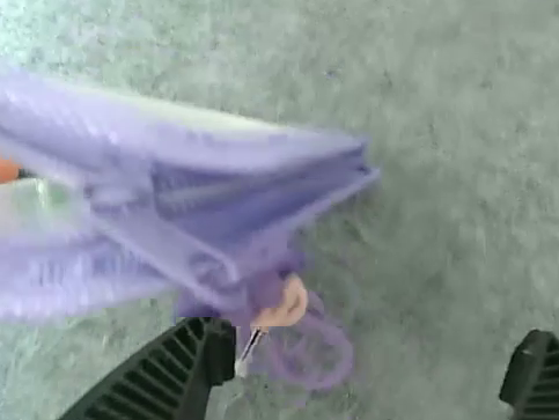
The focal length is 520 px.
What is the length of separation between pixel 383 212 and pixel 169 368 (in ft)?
0.60

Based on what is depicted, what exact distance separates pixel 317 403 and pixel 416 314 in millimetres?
64

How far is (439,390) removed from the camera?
0.24 m

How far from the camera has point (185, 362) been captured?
0.364ft

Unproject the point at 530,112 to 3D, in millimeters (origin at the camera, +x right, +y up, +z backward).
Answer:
(127, 49, -273)

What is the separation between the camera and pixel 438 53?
291mm

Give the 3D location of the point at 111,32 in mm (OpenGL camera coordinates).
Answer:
(-107, 113, -337)

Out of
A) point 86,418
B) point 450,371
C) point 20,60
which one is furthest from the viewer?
point 20,60

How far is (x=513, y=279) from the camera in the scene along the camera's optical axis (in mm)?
251

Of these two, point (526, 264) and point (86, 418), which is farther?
point (526, 264)

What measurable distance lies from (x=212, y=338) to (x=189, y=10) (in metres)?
0.27

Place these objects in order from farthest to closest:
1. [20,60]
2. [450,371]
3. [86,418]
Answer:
[20,60]
[450,371]
[86,418]

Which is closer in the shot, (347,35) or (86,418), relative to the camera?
(86,418)

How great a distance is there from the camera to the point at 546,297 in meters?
0.25

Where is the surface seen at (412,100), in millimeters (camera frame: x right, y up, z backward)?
(71, 59, -287)

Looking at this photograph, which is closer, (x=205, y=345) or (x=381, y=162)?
(x=205, y=345)

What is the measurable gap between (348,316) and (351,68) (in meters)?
0.14

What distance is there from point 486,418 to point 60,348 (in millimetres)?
216

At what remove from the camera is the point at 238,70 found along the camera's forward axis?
1.021 ft

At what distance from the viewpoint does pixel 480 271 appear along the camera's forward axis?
255 mm

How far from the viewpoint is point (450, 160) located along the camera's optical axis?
274mm

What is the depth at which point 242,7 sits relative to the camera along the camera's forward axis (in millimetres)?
323

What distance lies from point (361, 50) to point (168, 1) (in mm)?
128
